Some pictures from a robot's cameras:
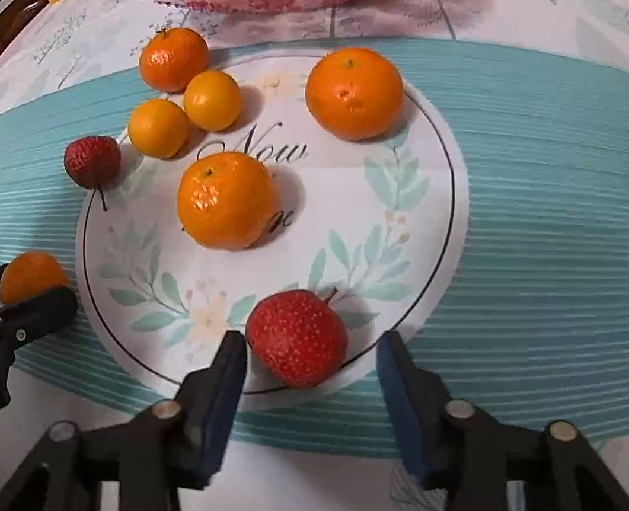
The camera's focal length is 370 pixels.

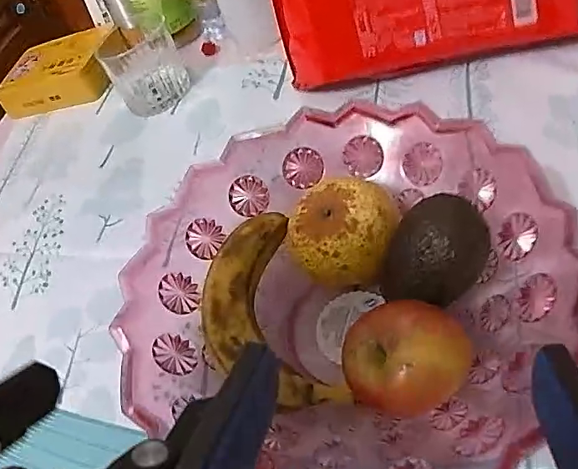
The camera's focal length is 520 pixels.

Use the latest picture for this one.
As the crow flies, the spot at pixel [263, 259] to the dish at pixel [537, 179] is 0.180 meters.
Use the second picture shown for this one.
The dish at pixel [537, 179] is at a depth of 0.273 meters.
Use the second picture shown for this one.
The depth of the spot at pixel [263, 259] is 0.334 meters.
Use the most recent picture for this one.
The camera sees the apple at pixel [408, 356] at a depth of 0.240 meters.
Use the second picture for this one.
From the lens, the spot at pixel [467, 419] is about 0.243 meters away.
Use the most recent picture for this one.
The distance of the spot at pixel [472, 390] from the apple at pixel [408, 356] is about 0.052 meters.
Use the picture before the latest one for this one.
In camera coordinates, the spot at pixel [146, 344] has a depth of 0.143 meters.
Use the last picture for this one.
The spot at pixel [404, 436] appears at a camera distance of 0.258 meters.
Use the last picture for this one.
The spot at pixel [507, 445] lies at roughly 0.204 meters from the camera.
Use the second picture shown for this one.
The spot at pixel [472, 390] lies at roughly 0.258 meters from the camera.
